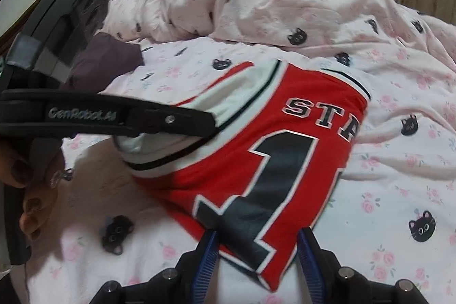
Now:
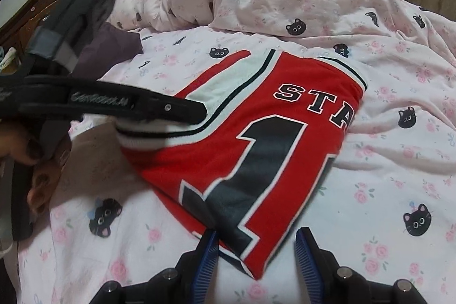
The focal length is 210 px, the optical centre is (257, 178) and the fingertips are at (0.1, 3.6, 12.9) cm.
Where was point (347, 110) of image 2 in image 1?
[353, 123]
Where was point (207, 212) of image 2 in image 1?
[223, 226]
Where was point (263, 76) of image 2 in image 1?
[270, 90]
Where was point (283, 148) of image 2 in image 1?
[295, 162]
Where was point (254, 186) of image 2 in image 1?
[269, 200]
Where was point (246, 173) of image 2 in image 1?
[261, 188]
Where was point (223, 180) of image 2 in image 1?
[240, 197]
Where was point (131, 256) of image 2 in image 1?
[146, 272]
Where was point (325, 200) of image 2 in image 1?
[334, 211]
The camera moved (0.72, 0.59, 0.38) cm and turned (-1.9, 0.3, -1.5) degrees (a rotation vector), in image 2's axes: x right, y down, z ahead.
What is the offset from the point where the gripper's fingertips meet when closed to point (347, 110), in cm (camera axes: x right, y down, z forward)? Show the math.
Same point in image 1: (353, 123)
Lens distortion: too large to triangulate
Depth by eye ≈ 17.0 cm
Right of the camera ≈ 8.1 cm
Down from the camera ≈ -6.1 cm
From the fingertips = (right, down, depth) − fingertips = (8.1, -6.1, 17.0) − (0.1, 3.6, 12.9) = (8.0, -9.7, 4.1) cm
Would closing now pinch that exact spot? no
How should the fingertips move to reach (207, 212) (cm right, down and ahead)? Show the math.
Same point in image 1: (223, 226)
Lens distortion: small
With the camera's turn undone = (223, 226) rotated by (1.9, -0.3, 1.5) degrees = (221, 218)
Disparity in x = 221 − 207 = 14 px
Pixels from centre = 221 − 257 = -36 px
Depth = (focal length × move right − pixels from centre × move ahead) ÷ disparity = (210 × 0.72 − (-36) × 0.38) ÷ 14 = (151.2 − (-13.68)) ÷ 14 = 164.88 ÷ 14 = 11.8 cm
Right of the camera = (x − centre x) × depth ÷ focal length = (207 − 257) × 11.8 ÷ 210 = -2.8 cm
Down from the camera = (y − centre y) × depth ÷ focal length = (212 − 178) × 11.8 ÷ 210 = 1.9 cm
From the fingertips = (right, down, depth) − fingertips = (-2.8, 1.9, 11.8) − (0.1, 3.6, 12.9) = (-2.9, -1.7, -1.1) cm
Would closing now pinch that exact spot? no
